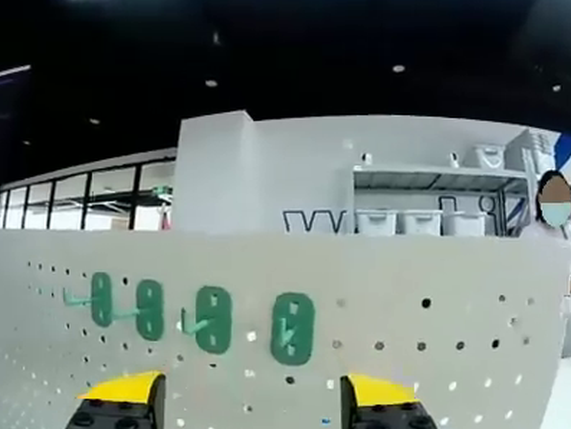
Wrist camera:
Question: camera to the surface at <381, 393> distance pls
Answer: The camera is 9.0 cm from the surface at <381, 393>.

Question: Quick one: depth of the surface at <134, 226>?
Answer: Estimated at 368.9 cm.

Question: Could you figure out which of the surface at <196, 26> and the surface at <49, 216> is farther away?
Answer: the surface at <49, 216>

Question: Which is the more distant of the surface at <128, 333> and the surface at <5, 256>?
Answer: Probably the surface at <5, 256>.

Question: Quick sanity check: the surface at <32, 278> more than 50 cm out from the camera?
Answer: no

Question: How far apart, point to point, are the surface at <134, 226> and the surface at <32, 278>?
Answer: That's roughly 386.8 cm.

